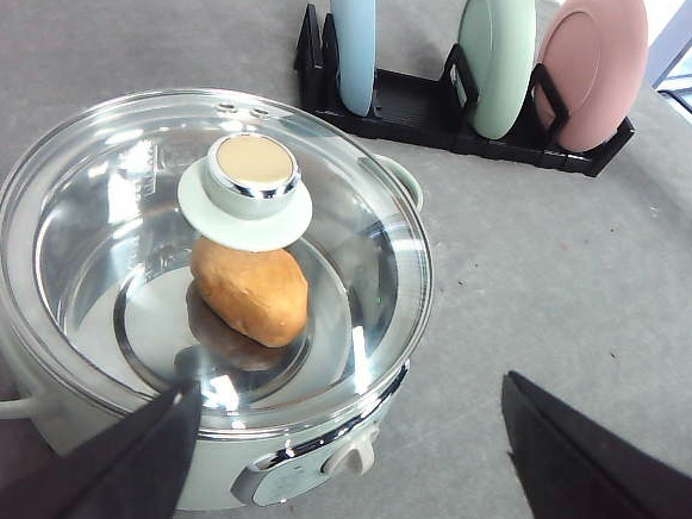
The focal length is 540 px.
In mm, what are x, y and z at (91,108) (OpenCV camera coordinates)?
(-155, -92, 336)

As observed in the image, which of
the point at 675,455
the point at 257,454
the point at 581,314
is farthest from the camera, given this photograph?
the point at 581,314

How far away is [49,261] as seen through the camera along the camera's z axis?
307 millimetres

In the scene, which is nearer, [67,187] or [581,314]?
[67,187]

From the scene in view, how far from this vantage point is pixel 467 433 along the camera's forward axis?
439 mm

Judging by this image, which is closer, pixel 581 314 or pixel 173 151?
pixel 173 151

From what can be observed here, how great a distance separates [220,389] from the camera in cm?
36.6

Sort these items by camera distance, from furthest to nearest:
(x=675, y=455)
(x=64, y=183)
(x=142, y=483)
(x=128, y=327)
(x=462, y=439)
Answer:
(x=675, y=455), (x=462, y=439), (x=128, y=327), (x=64, y=183), (x=142, y=483)

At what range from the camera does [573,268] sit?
1.972 feet

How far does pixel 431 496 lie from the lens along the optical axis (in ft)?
1.310

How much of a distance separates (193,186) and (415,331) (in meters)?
0.147

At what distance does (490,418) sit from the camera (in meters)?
0.453

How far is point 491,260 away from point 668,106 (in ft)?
1.985

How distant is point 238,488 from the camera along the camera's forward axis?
28.6cm

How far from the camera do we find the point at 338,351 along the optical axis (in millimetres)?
398

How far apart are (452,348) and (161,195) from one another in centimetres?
27.7

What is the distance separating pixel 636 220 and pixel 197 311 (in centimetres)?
57.3

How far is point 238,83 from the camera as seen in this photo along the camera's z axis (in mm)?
630

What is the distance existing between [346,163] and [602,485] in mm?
327

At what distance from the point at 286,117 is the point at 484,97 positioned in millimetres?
314

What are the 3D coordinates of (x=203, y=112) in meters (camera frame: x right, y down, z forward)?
(-0.097, -0.100, 0.369)

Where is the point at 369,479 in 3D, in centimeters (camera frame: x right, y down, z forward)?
(1.7, 16.0, 39.5)

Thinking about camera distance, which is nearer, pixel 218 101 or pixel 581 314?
pixel 218 101
